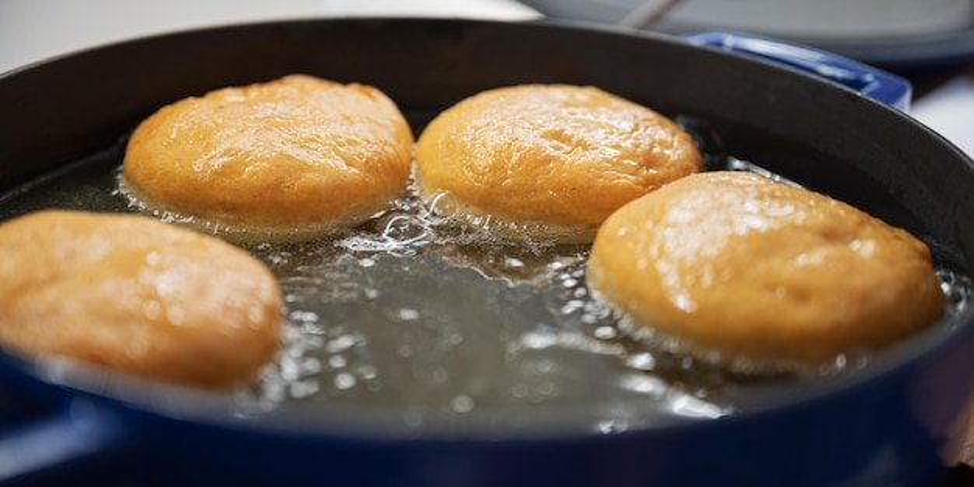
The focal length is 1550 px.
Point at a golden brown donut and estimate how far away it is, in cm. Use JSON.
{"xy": [764, 269], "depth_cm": 38.0}
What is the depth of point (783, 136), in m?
0.481
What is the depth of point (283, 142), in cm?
44.6
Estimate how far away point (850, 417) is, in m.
0.316
